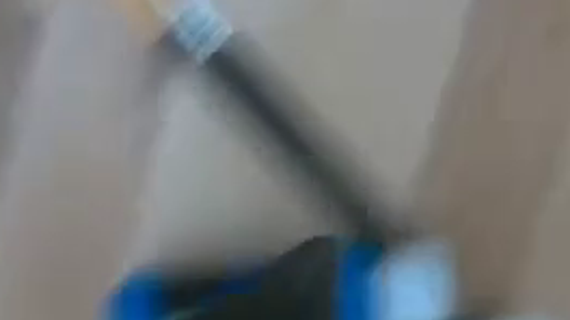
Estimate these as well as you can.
**Question:** Report the point-to-point distance between the surface at <406, 104> and the surface at <303, 200>. In cm, please. Leave out the unit.
**Answer:** 4.8

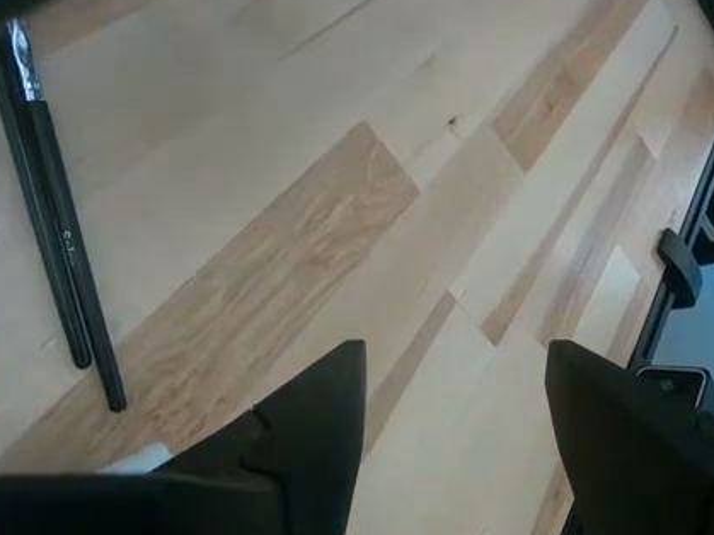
**Question:** Report the point-to-point distance between the surface at <602, 413> and the surface at <227, 172>. In cm, please. Leave out the unit.
**Answer:** 18.3

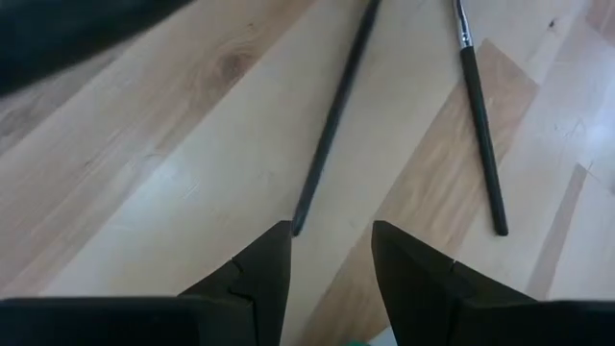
**Question:** Report the point-to-point distance between the surface at <602, 101> and the surface at <409, 44>. In cm, please. Leave out the unit.
**Answer:** 14.2

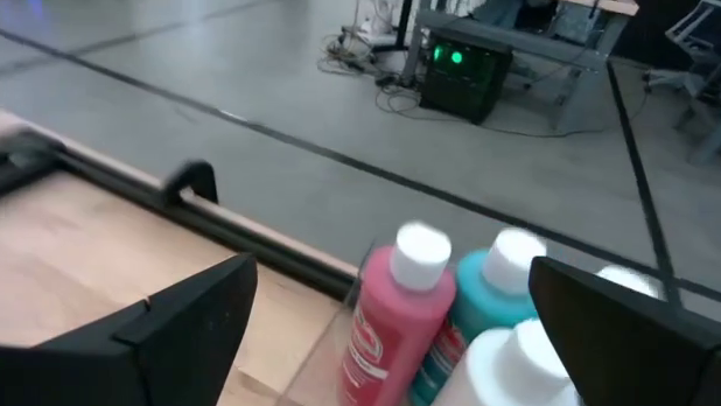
**Question:** Report the point-to-point distance between the surface at <343, 85> and the surface at <275, 140>. In cm, please. Leave out the unit.
**Answer:** 94.8

